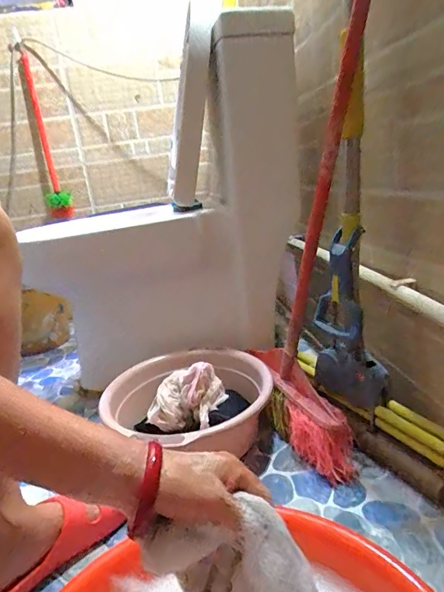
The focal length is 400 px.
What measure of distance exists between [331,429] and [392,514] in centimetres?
12.9

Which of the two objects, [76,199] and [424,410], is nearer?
[424,410]

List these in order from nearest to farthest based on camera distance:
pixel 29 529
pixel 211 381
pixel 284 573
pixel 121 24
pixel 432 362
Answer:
pixel 284 573 < pixel 29 529 < pixel 432 362 < pixel 211 381 < pixel 121 24

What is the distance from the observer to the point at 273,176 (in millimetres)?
967

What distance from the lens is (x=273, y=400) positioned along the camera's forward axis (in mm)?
713

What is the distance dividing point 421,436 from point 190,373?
38.1 centimetres

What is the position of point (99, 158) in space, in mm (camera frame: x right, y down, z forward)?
(-410, -460, 1325)

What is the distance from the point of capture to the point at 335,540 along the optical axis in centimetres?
37.9

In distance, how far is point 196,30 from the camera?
2.595 feet

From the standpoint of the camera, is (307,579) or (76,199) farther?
(76,199)

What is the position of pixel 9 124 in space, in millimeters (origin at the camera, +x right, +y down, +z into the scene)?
(-690, -559, 1288)

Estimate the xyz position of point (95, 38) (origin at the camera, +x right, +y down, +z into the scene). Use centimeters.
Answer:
(-39.8, -81.2, 124.7)

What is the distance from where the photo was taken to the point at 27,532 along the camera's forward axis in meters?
0.47

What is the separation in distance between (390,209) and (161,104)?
3.029ft

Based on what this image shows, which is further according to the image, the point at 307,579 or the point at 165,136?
the point at 165,136

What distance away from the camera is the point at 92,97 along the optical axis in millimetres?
1278

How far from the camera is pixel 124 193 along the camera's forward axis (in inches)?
53.00

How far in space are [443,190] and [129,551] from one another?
565 mm

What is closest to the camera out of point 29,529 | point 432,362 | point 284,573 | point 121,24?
point 284,573

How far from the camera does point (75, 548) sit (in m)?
0.53

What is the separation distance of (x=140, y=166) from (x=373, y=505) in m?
1.18

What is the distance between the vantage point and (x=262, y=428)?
0.72 m

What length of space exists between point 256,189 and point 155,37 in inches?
24.74
